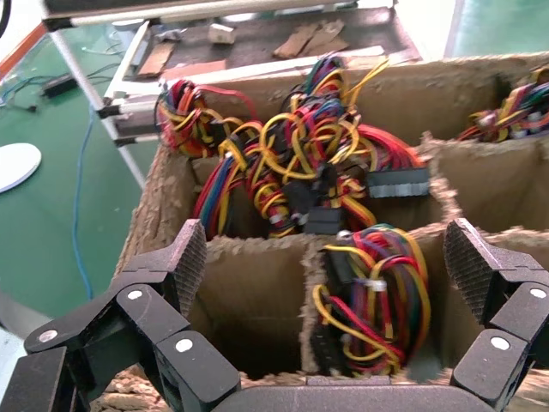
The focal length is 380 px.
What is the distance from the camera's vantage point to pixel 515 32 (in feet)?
6.879

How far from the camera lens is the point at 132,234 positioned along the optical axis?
0.226 meters

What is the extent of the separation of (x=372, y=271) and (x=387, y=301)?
18 mm

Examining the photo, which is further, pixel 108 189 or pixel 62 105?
pixel 62 105

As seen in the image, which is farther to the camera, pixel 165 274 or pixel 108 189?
pixel 108 189

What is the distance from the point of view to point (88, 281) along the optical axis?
1.378 meters

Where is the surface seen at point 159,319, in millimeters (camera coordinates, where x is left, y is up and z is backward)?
(28, -28, -93)

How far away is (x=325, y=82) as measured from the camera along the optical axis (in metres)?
0.247

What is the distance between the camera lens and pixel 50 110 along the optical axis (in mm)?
2131

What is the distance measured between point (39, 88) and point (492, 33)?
2689 millimetres

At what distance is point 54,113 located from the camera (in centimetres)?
210.4

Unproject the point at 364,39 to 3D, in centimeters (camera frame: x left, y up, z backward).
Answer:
(-34.0, 62.2, -138.2)

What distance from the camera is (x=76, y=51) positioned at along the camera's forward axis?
2.577 metres

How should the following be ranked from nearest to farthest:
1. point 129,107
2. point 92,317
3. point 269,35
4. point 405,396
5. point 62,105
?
point 405,396 < point 92,317 < point 129,107 < point 269,35 < point 62,105

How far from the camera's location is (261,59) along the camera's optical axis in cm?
134.4

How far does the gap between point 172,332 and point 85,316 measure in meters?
0.027

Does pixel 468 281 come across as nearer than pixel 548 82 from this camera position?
Yes

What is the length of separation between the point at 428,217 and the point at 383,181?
0.130 feet

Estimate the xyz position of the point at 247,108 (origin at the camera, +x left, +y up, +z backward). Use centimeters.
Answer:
(2.2, 8.1, -31.6)

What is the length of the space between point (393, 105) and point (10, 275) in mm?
1583

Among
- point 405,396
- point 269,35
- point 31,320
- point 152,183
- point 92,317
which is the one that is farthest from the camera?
point 269,35

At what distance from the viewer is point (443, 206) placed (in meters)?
0.231

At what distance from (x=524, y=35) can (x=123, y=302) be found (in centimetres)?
265.4
